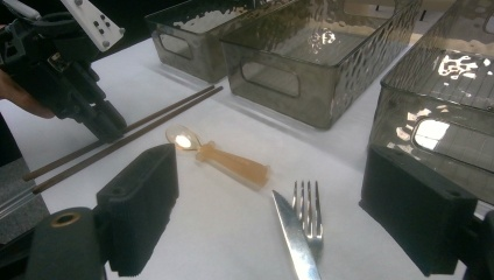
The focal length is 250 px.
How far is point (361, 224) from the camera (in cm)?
19.5
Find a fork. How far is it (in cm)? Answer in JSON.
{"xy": [308, 211], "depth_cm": 20.9}
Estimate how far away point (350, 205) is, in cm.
20.8
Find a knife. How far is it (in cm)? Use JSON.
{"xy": [302, 259], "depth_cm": 17.8}
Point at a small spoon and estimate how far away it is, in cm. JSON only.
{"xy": [251, 170], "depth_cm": 23.7}
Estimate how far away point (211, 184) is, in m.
0.242
